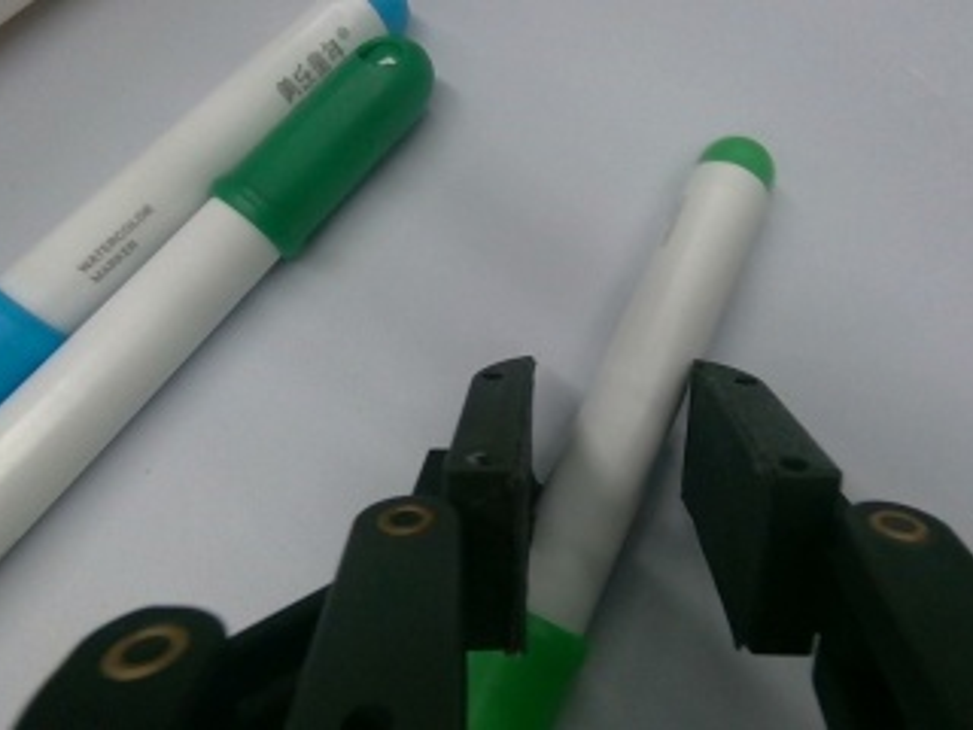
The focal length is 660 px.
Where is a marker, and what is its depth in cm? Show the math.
Location: (13, 466)
Edges: (109, 301), (177, 366)
Size in the image = √((177 - 109)² + (366 - 301)²) = 94 px
True size ≈ 1.5 cm
Depth = focal length · true size / size in the image = 660 · 1.5 / 94 = 10.5 cm
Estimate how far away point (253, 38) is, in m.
0.139
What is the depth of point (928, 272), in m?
0.126
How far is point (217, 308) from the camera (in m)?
0.109
